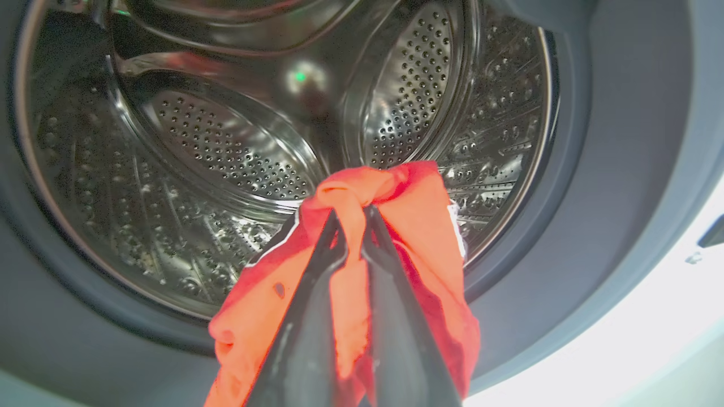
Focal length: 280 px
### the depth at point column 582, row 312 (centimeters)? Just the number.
17.3

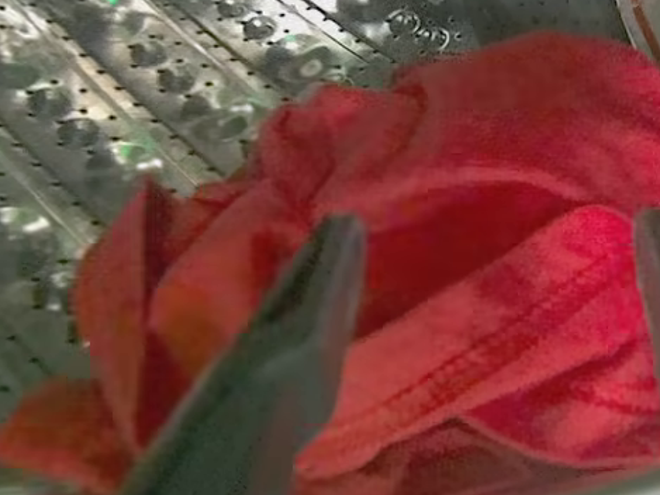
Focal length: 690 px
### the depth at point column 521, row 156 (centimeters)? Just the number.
14.2

